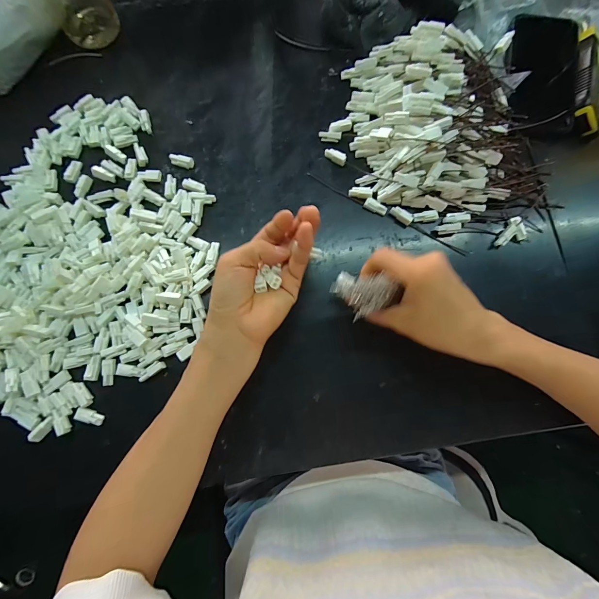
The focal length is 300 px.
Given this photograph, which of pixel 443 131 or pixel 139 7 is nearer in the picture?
pixel 443 131

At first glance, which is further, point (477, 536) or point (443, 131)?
point (443, 131)

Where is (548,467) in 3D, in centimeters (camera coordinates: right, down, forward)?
(88.2, 59.5, 107.8)

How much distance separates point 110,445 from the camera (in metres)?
0.29

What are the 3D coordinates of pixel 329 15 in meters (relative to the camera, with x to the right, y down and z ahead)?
(0.036, -0.338, 0.362)

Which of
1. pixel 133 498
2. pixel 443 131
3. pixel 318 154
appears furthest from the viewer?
pixel 318 154

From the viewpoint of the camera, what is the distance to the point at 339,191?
0.34 meters

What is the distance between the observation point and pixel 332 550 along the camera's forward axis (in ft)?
0.84

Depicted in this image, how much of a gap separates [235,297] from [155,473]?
156mm

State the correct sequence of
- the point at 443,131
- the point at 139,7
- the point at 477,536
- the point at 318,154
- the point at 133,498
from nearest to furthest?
1. the point at 133,498
2. the point at 477,536
3. the point at 443,131
4. the point at 318,154
5. the point at 139,7

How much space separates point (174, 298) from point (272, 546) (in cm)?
23.8

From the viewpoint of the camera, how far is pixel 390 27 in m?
0.35

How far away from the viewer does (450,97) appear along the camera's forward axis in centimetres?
31.5

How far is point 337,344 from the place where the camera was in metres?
0.31

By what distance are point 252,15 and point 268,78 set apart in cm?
10.1

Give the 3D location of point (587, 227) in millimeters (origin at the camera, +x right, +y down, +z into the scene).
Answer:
(306, -76, 323)

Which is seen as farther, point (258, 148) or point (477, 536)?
point (258, 148)

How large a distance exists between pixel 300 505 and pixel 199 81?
0.50 metres

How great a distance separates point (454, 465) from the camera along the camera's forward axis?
20.70 inches

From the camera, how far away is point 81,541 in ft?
0.76

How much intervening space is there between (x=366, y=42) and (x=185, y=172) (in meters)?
0.26

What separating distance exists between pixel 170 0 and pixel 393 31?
0.29 metres

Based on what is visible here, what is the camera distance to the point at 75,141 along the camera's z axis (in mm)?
348
